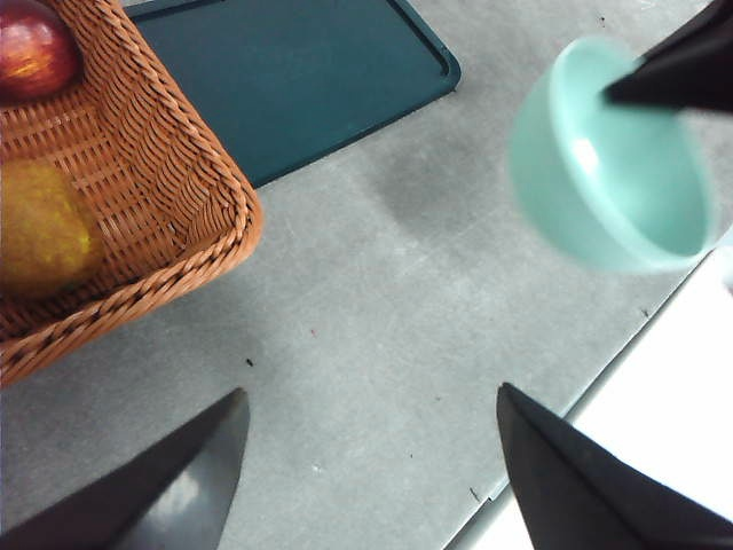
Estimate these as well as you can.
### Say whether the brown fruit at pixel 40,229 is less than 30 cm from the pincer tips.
Yes

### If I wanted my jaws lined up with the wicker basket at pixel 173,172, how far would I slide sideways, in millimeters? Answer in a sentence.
Taken left-right from the claw, the wicker basket at pixel 173,172 is located 117 mm to the left.

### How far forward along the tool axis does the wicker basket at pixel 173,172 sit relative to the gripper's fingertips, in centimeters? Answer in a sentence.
Looking down the gripper's axis, the fingertips are behind the wicker basket at pixel 173,172 by 19.7 cm.

